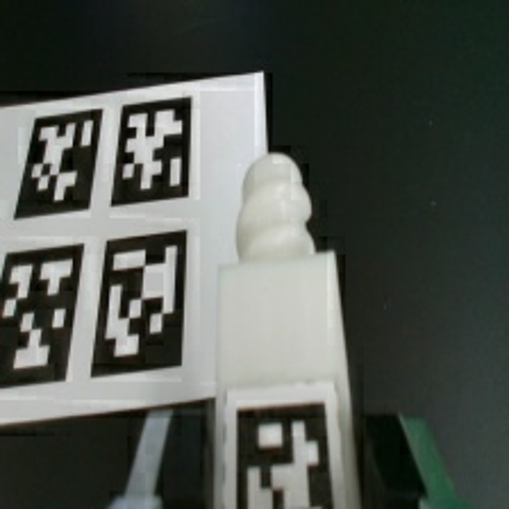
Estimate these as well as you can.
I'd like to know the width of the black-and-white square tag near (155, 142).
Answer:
Roughly 0.046 m.
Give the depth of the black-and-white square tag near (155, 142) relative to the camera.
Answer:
I'd say 0.232 m.
